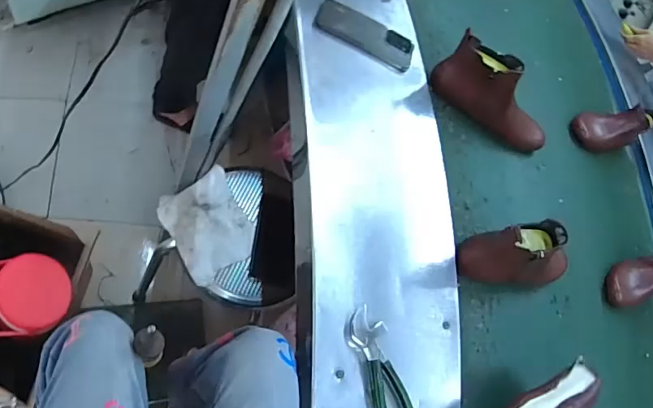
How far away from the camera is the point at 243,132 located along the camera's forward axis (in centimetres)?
149.0

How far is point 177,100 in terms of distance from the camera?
136.3cm

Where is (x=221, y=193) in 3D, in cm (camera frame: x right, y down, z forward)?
(-19.2, -2.0, 90.8)

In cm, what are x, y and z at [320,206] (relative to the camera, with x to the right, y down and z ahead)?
(-0.8, 0.4, 66.5)

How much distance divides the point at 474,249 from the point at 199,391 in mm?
445

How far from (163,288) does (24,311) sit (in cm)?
60.7

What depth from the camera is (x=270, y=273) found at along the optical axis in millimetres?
906

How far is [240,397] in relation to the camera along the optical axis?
0.538 metres

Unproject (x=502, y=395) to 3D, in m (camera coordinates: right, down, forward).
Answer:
(0.292, 0.275, 0.706)

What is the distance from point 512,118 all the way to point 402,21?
261 mm

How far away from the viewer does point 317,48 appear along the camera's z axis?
0.774 m

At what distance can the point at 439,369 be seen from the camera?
0.647 m

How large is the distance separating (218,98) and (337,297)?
32.5 cm

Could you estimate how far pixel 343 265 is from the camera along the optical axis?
0.647 metres

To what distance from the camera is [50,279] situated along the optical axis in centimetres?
78.2

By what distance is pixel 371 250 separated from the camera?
670mm

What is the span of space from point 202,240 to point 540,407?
2.048ft
